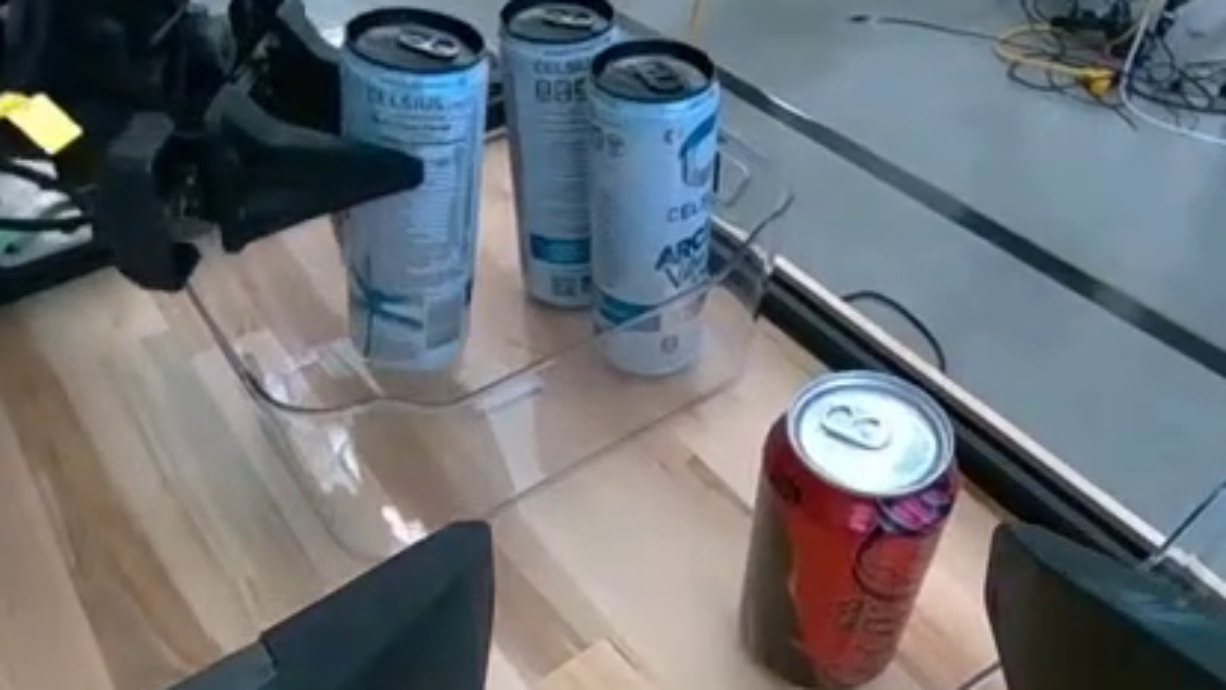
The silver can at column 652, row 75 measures 5.3 cm across.
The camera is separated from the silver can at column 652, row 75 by 40.5 cm.
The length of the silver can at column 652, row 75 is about 16.1 cm.
